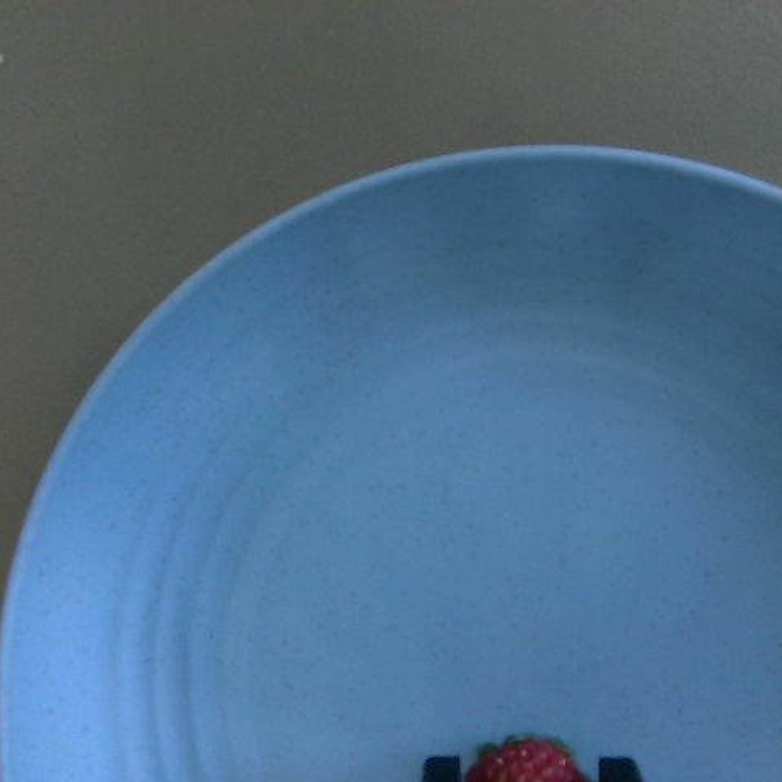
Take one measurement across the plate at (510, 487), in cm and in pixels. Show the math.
Physical span ≈ 12.9 cm
Opposite edges: (489, 150), (489, 748)
Span in the image = 748 - 150 = 598 px
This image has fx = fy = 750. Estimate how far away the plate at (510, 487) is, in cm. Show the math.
Distance = focal length × physical span / span in the image = 750 × 12.9 / 598 = 16.2 cm
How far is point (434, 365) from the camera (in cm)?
17.2
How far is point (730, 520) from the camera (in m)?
0.161
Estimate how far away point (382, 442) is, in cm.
17.5
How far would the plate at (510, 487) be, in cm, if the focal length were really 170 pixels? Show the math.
Distance = focal length × physical span / span in the image = 170 × 12.9 / 598 = 3.7 cm
